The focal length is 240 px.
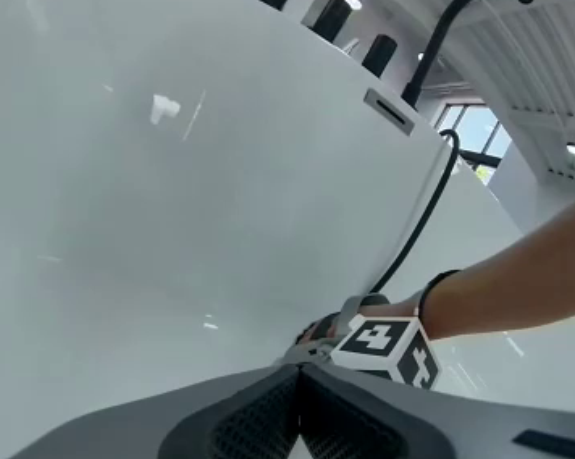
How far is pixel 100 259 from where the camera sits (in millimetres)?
314

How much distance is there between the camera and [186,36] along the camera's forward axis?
27.7 centimetres

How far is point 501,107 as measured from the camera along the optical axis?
2930mm

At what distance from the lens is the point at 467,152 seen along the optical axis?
5.932 meters

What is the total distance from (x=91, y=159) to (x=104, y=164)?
0.070 feet

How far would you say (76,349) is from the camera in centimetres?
31.9

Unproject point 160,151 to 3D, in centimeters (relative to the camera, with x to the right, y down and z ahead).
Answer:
(-17.3, -10.8, 31.0)

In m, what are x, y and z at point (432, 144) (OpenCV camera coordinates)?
(0.276, -0.167, 0.419)

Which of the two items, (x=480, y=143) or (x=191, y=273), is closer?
(x=191, y=273)

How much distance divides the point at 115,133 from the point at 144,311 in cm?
26.8

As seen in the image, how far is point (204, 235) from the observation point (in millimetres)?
350

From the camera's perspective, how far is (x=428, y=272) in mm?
498

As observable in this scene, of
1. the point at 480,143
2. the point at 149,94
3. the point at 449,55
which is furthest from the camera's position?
the point at 480,143

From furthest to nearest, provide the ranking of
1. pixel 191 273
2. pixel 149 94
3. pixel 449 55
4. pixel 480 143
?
1. pixel 480 143
2. pixel 449 55
3. pixel 191 273
4. pixel 149 94

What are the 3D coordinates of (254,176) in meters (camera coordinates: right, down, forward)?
(-0.048, -0.077, 0.352)

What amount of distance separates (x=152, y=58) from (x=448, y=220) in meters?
0.609

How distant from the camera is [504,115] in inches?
118.12

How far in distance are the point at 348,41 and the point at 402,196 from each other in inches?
333.22

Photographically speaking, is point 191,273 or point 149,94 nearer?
point 149,94

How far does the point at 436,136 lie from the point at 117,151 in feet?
1.772

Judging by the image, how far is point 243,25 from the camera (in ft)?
0.956

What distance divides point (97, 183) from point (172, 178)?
4.26 inches
